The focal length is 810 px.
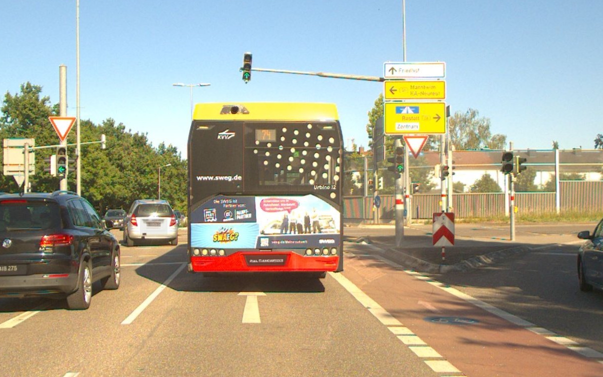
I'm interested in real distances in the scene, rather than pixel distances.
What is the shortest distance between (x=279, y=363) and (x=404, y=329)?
2514 millimetres

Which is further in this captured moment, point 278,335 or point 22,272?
point 22,272

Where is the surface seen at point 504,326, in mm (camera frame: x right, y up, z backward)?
(2535, -1639, -10127)

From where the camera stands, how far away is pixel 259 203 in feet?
42.6

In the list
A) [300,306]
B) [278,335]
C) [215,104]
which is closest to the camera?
[278,335]

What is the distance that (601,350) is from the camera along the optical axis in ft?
28.1

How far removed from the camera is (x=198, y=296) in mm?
12815

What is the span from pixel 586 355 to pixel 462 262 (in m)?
10.4

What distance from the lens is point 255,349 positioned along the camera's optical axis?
834 cm

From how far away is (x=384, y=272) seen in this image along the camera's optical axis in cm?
1738

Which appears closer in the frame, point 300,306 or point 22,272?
point 22,272

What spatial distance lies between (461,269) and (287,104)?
732 centimetres

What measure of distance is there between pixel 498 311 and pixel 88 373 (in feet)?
21.2

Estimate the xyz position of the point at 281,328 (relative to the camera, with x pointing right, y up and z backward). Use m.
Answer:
(-0.25, -1.62, -9.78)

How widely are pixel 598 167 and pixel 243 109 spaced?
63.5 meters

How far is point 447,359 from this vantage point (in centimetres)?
795

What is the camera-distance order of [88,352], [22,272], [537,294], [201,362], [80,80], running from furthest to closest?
[80,80]
[537,294]
[22,272]
[88,352]
[201,362]

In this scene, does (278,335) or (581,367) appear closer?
(581,367)

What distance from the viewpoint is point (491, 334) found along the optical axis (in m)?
9.53

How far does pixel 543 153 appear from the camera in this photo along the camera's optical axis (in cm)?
6145

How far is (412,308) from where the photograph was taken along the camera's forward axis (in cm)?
1178

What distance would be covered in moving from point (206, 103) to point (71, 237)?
313cm

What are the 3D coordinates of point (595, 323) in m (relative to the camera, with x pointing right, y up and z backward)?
(3.81, -1.67, -10.55)
